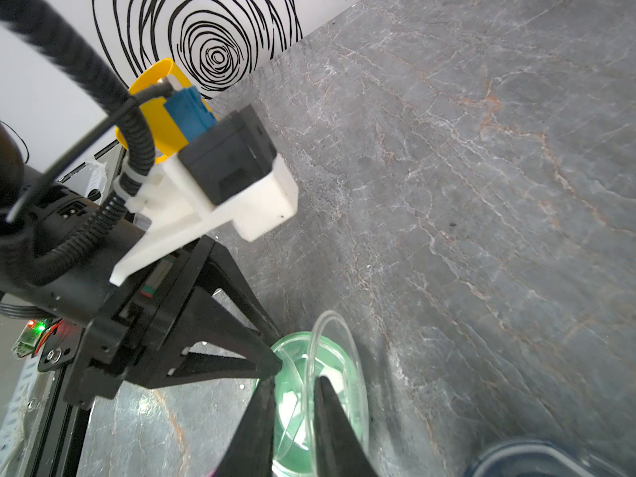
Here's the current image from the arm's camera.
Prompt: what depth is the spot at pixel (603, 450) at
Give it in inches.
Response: 4.9

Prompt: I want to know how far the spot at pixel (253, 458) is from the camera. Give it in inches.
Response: 2.4

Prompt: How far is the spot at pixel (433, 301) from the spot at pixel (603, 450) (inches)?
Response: 3.3

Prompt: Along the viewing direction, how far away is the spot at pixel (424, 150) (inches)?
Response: 8.9

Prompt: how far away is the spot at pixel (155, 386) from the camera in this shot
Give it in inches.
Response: 5.0

